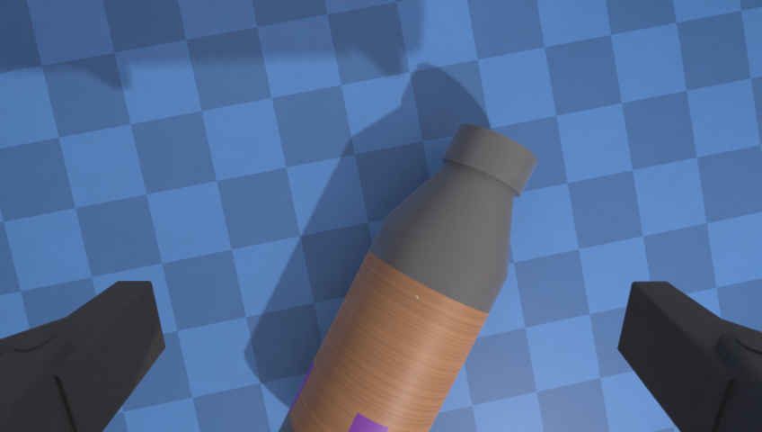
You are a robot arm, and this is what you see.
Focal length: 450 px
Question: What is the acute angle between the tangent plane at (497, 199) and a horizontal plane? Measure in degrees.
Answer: around 29°

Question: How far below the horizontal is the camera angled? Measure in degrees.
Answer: around 86°

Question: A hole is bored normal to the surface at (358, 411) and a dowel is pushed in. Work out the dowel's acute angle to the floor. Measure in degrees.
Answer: around 76°

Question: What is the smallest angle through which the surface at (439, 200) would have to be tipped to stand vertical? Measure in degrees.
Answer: around 46°

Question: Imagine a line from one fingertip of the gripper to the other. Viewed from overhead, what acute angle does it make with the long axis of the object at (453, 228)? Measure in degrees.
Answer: around 63°

